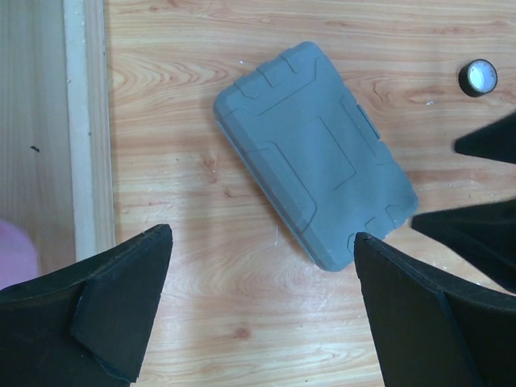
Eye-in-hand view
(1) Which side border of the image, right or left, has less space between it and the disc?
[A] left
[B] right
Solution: [B]
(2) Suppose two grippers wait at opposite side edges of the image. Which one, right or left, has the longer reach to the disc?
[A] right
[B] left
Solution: [B]
